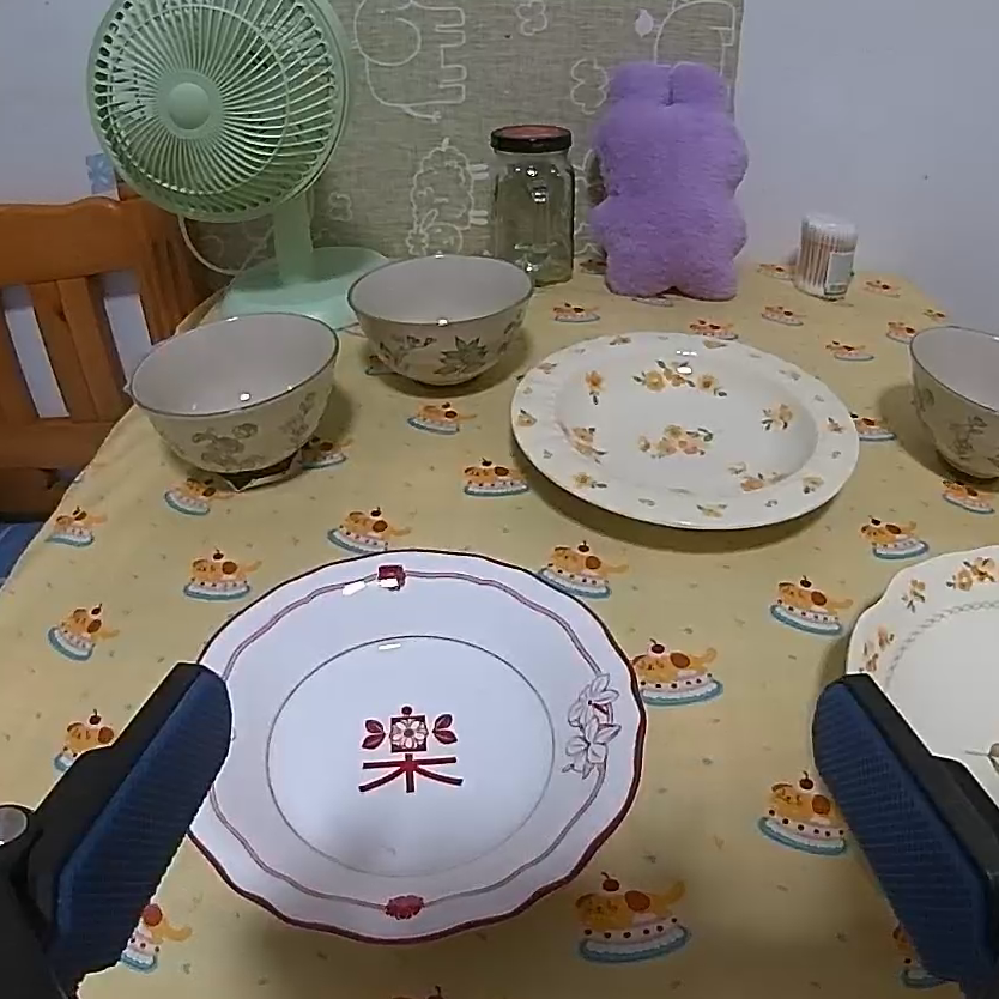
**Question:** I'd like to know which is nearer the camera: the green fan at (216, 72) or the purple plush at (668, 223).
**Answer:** The green fan

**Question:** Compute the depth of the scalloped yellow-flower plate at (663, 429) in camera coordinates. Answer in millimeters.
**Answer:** 461 millimeters

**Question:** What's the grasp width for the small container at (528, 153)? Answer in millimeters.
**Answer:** 71 millimeters

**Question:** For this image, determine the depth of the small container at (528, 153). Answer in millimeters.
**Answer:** 595 millimeters

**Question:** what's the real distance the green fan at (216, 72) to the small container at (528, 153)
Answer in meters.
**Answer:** 0.275 meters

